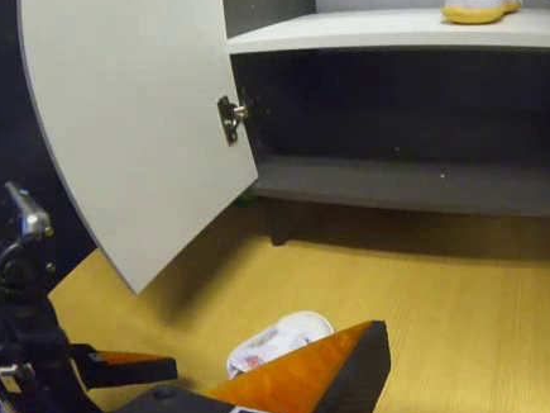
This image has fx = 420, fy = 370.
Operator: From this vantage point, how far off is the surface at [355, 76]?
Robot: 67 centimeters.
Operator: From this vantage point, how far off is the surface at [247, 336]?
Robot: 49 centimeters.
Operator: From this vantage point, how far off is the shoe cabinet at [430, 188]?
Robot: 44 centimeters.
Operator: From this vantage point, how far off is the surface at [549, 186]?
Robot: 37 centimeters.
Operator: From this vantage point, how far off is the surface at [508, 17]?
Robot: 35 centimeters.
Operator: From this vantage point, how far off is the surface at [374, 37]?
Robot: 35 centimeters.
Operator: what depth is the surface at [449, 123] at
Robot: 57 centimeters.
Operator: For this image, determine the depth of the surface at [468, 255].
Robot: 49 centimeters.
